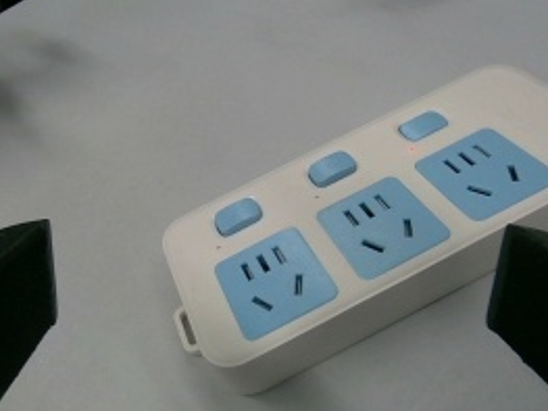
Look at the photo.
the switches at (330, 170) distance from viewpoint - 18.1 cm.
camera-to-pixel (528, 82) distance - 19.2 cm.
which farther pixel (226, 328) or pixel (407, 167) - Pixel (407, 167).
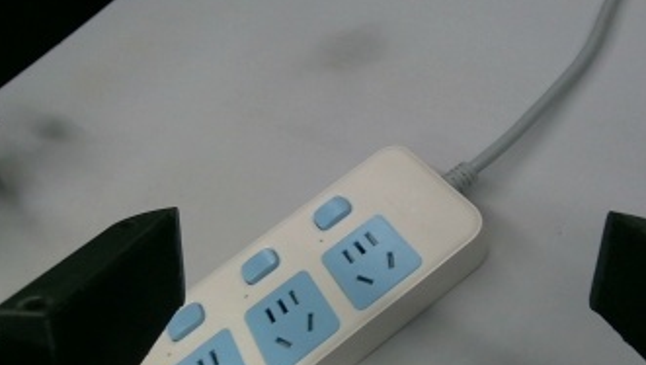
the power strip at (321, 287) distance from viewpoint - 18.2 cm.
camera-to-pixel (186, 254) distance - 26.2 cm.
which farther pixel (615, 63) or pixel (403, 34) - Pixel (403, 34).
